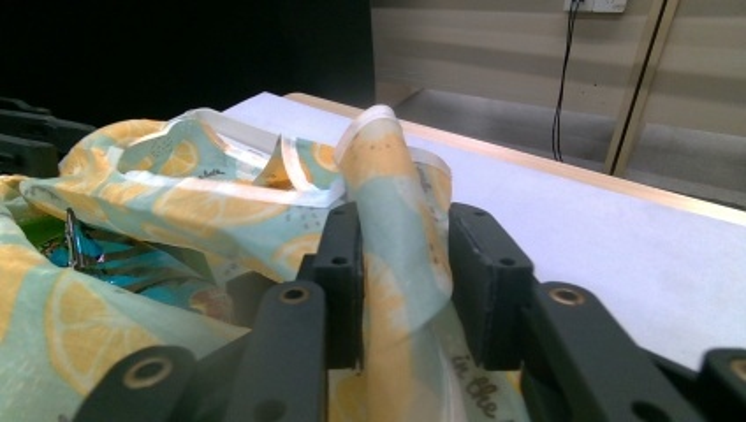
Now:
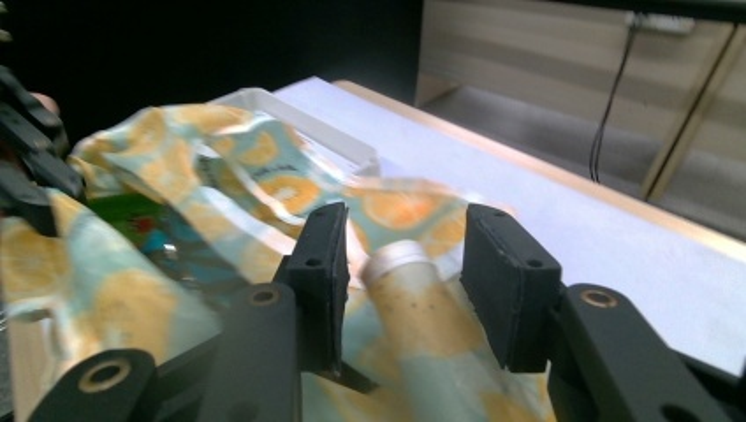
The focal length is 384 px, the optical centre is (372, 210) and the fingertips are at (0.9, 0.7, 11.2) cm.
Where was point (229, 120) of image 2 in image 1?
[146, 130]
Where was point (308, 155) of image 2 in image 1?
[234, 155]
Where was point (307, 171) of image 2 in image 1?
[236, 172]
